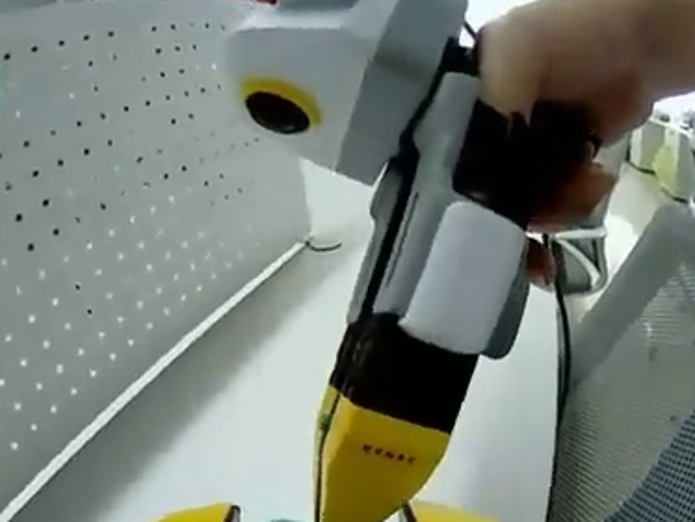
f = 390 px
**What depth does the camera see the surface at <625, 309> at?
Options: 5.6 inches | 11.0 inches**
11.0 inches

**What depth does the camera see the surface at <623, 231> at?
Options: 153.5 inches | 82.9 inches | 284.3 inches**
82.9 inches

**What depth does the camera see the surface at <104, 506> at?
Options: 0.9 inches | 4.0 inches | 8.4 inches | 1.9 inches**
8.4 inches

**What depth does the camera see the surface at <78, 103> at?
Options: 14.4 inches | 21.0 inches | 30.4 inches | 9.9 inches**
9.9 inches

**What depth does the camera see the surface at <162, 493> at?
Options: 14.4 inches | 3.6 inches | 9.1 inches | 5.7 inches**
9.1 inches

